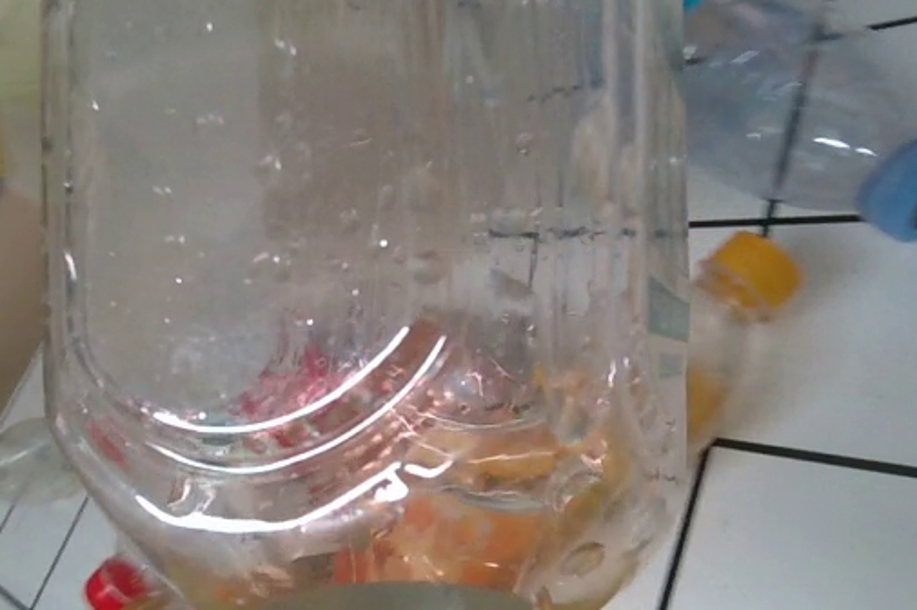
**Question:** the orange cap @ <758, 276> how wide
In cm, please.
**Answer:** 2.9cm.

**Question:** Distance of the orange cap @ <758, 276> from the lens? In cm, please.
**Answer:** 24.7cm.

